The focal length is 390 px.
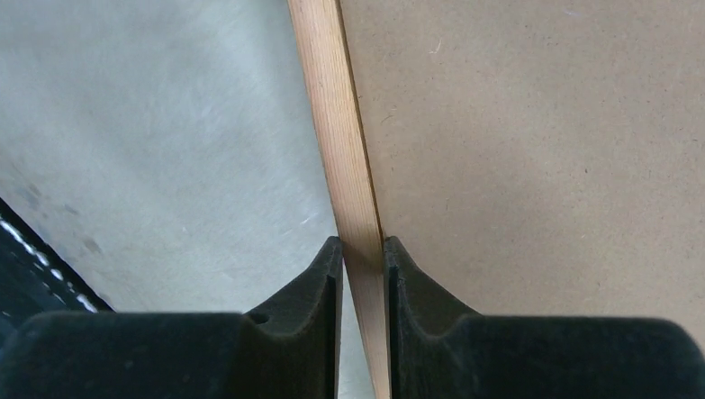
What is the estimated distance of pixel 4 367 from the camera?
3.3 centimetres

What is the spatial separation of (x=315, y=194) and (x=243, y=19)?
0.080 m

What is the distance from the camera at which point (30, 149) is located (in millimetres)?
187

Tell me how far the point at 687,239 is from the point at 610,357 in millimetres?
191

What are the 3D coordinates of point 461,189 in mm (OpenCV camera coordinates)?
(47, -4, 167)

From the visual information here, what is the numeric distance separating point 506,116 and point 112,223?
190 mm

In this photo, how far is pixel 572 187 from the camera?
0.544 ft

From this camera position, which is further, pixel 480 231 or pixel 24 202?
pixel 24 202

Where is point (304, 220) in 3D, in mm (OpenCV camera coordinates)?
(-23, 10, 188)

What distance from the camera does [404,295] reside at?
8.8cm

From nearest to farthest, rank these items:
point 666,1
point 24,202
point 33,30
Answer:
point 666,1 < point 33,30 < point 24,202

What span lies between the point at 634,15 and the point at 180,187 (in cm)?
20.6

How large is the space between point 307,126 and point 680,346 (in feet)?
0.521

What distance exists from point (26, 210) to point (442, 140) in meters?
0.202

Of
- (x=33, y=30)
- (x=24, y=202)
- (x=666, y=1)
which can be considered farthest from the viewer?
(x=24, y=202)

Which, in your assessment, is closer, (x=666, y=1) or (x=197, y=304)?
(x=666, y=1)

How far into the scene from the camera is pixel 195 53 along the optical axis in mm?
171

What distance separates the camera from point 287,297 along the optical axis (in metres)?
0.088

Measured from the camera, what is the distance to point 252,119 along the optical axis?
0.177 meters

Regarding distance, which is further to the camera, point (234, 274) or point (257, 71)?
point (234, 274)

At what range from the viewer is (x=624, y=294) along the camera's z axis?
0.179 m

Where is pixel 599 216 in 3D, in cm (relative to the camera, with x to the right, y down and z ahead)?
(11.0, 0.8, 16.9)

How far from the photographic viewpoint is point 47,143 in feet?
0.610
